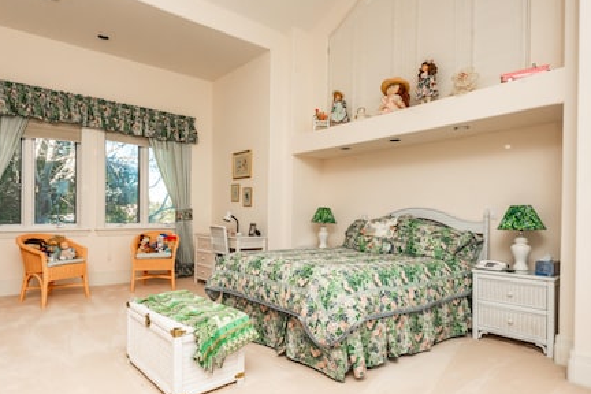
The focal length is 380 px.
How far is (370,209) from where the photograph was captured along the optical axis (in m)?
4.64

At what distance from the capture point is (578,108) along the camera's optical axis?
244 cm

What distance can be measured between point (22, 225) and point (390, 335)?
4555 millimetres

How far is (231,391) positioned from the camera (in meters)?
2.14

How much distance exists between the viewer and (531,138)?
11.1 ft

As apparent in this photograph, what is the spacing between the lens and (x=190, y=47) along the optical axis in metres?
5.11

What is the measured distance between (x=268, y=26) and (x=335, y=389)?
14.6ft

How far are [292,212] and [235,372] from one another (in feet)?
9.44

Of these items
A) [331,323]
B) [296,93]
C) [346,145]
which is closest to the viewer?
[331,323]

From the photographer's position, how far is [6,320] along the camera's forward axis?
342 centimetres

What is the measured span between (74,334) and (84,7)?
10.9 ft

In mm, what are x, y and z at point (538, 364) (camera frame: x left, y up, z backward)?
(-1699, -1180, -2595)

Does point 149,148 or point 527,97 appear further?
point 149,148

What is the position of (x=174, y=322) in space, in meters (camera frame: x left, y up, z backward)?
(0.69, -0.72, -2.13)

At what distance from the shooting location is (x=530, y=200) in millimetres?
3362

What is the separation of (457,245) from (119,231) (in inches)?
173

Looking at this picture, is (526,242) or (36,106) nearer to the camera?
(526,242)

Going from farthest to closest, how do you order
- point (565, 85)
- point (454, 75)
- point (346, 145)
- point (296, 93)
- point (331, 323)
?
point (296, 93), point (346, 145), point (454, 75), point (565, 85), point (331, 323)

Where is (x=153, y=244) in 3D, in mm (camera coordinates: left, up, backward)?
(1889, -648, -5046)

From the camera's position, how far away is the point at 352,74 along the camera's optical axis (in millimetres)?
4836

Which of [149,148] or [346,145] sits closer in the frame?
[346,145]

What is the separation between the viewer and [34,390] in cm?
209

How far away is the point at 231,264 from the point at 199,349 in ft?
4.12
